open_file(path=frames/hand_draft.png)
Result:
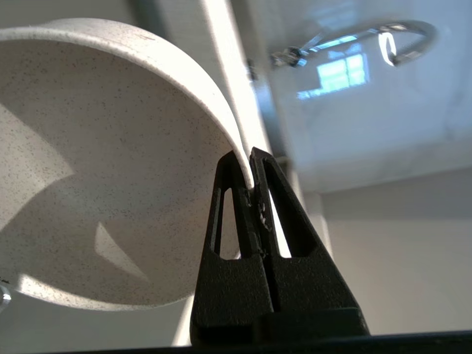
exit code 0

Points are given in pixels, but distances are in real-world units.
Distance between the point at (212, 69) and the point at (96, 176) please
About 5.7 in
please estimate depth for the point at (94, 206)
About 7.1 in
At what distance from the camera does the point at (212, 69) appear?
About 10.8 in
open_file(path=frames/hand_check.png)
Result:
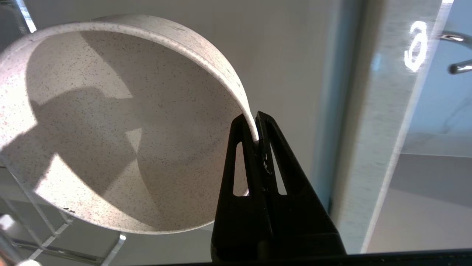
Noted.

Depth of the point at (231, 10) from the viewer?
About 8.6 in
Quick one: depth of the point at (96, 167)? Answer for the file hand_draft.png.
About 6.9 in
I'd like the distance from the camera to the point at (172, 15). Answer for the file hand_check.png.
About 8.9 in
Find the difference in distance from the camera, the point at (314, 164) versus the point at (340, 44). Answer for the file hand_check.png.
About 2.9 in
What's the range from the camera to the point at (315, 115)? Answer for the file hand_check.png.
About 10.3 in
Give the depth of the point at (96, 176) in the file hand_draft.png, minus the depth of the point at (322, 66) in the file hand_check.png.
-2.3 in
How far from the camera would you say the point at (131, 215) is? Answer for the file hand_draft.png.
About 7.3 in
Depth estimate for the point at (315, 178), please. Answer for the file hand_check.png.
About 12.0 in
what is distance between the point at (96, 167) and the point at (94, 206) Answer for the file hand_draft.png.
About 0.9 in
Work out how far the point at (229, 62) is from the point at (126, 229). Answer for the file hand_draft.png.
About 7.2 in
